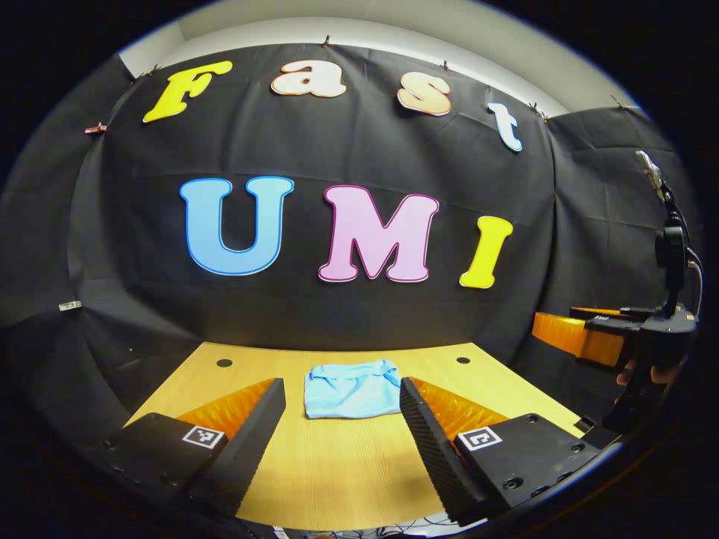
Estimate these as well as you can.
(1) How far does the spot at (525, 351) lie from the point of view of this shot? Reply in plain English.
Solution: Somewhere near 84.6 cm.
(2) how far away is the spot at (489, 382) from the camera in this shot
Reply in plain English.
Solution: Around 62.2 cm.
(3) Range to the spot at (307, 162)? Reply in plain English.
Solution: The camera is 56.9 cm from the spot at (307, 162).
